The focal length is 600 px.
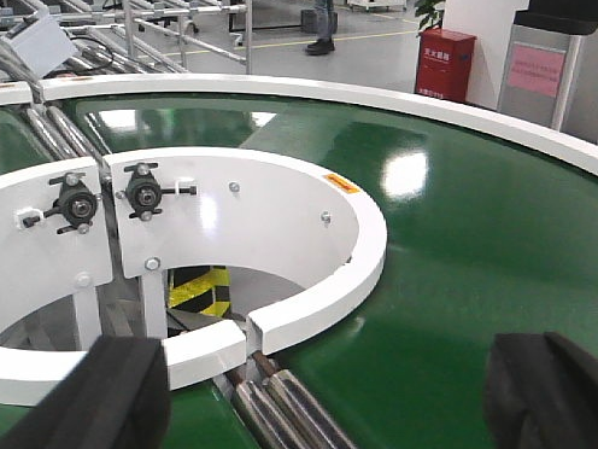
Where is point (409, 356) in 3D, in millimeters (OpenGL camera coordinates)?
(121, -144, -647)

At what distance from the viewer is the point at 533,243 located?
0.873 meters

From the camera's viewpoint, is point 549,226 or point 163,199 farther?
point 163,199

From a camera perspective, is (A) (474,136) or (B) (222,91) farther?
(B) (222,91)

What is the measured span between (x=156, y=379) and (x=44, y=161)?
1096 millimetres

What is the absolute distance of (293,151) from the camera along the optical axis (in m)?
1.183

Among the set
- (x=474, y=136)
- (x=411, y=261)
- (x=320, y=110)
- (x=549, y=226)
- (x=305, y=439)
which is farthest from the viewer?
(x=320, y=110)

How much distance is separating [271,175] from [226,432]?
558 millimetres

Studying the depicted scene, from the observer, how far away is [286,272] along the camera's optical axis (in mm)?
1079

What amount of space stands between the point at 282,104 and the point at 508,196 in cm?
63.9

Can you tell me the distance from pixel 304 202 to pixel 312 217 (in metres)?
0.031

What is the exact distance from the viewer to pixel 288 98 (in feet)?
4.925

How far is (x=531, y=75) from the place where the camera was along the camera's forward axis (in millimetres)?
2822

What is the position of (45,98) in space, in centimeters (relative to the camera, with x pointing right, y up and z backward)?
(-57.9, 28.9, -139.5)

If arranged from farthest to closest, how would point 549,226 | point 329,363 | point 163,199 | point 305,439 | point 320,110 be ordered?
point 320,110 → point 163,199 → point 549,226 → point 329,363 → point 305,439

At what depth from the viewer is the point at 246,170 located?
3.440 ft

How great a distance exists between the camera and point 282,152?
117.6cm

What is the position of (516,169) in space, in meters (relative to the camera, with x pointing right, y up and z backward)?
(0.416, 0.105, -1.120)

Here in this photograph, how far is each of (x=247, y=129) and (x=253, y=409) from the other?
81.3cm

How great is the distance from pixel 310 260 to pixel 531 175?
0.450 meters

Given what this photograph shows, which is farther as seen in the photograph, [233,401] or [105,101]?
[105,101]

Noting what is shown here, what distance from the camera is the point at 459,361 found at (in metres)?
0.642

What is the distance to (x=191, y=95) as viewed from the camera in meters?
1.491
